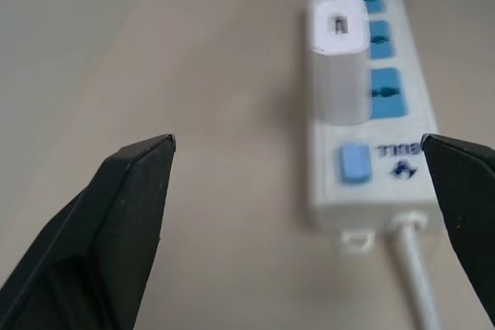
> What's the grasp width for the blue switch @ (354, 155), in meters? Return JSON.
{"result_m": 0.012}
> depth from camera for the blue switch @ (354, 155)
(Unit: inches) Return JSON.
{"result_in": 6.0}
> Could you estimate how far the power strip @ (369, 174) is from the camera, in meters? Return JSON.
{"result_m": 0.147}
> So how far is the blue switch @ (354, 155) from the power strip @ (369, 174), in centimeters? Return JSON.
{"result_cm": 1.0}
